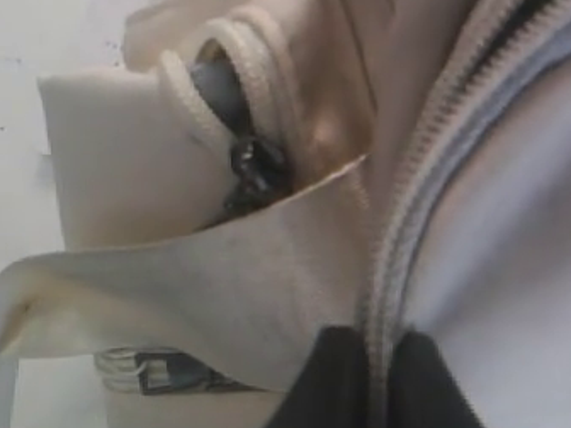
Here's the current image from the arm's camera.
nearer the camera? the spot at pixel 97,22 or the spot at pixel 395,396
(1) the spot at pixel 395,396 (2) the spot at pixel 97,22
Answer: 1
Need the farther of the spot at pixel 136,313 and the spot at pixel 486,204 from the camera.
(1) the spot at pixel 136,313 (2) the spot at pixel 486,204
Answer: 1
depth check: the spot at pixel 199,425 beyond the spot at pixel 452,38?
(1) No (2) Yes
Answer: 2
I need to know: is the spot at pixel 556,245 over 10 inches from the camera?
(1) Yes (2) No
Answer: 2
